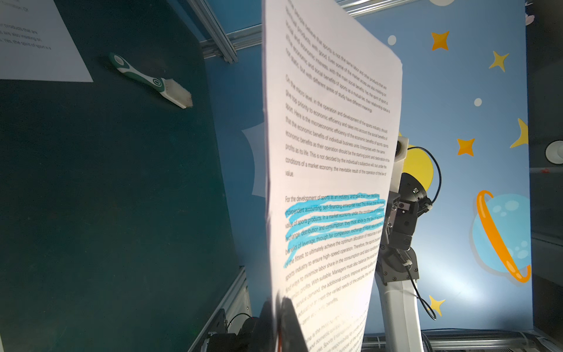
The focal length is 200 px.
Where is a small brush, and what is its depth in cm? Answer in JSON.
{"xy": [167, 87], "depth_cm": 38.9}
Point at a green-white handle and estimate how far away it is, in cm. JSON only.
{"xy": [122, 65], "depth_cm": 30.2}
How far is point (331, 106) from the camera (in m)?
0.117
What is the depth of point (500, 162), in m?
0.586
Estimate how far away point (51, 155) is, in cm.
21.4
